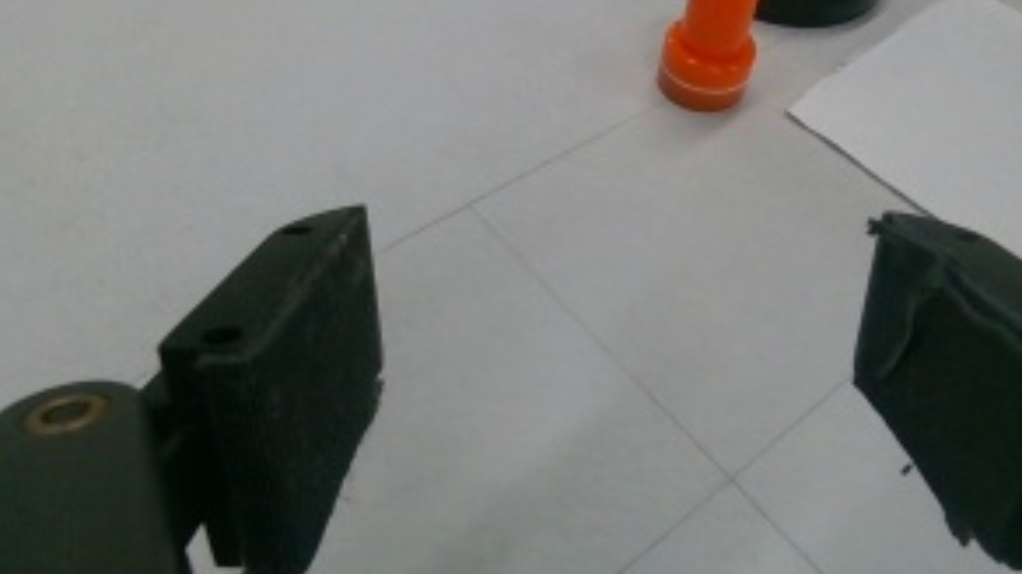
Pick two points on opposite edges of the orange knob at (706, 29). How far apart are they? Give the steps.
True size ≈ 2.1 cm
Opposite edges: (674, 24), (750, 37)
Size in pixels = sqrt((750 - 674)^2 + (37 - 24)^2) = 77 px
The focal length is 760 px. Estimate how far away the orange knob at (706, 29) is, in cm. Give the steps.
Depth = focal length * true size / size in pixels = 760 * 2.1 / 77 = 20.7 cm
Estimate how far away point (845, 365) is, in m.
0.172
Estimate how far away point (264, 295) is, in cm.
8.5
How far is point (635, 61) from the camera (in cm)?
22.6
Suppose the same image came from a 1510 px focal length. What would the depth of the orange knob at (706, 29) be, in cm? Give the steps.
Depth = focal length * true size / size in pixels = 1510 * 2.1 / 77 = 41.2 cm
